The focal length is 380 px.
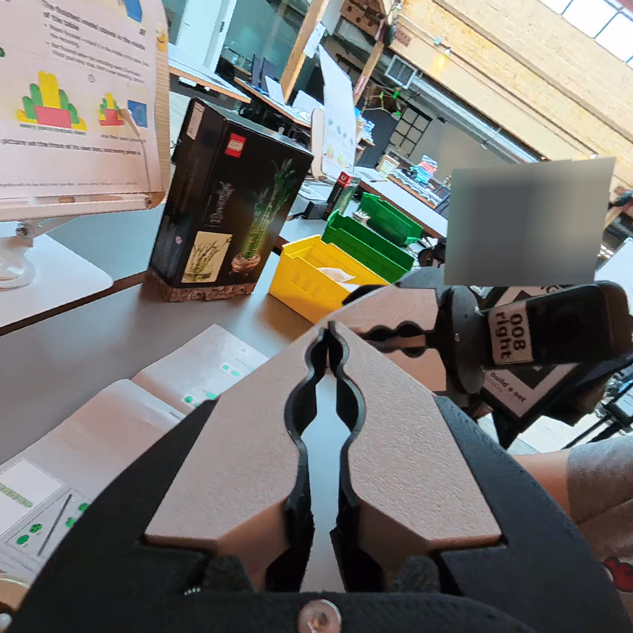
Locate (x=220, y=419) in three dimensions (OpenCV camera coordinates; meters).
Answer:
(-0.023, 0.025, 0.088)

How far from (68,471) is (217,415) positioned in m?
0.308

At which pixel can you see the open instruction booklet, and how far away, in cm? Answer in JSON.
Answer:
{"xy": [101, 442], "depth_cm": 34.1}

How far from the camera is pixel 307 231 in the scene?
1201mm

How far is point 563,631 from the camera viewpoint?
0.151 feet

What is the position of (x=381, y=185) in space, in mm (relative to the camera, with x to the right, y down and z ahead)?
(422, -824, 2523)

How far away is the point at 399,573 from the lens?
0.054m

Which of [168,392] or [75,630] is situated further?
[168,392]

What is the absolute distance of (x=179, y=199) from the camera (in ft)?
1.749

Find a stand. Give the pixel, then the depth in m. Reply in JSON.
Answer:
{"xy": [60, 205], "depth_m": 0.374}

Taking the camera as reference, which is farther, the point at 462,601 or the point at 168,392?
the point at 168,392

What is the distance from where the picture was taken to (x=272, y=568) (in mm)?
311

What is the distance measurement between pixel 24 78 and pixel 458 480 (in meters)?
0.441

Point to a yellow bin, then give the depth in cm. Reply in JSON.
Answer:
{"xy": [309, 282], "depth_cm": 72.7}

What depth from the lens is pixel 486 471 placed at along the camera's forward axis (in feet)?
0.234

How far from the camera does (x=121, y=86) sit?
438mm

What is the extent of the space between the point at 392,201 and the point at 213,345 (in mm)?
1832

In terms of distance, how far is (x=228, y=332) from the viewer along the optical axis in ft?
1.952

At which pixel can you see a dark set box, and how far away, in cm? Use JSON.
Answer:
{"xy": [222, 204], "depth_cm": 54.3}

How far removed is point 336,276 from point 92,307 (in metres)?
0.463
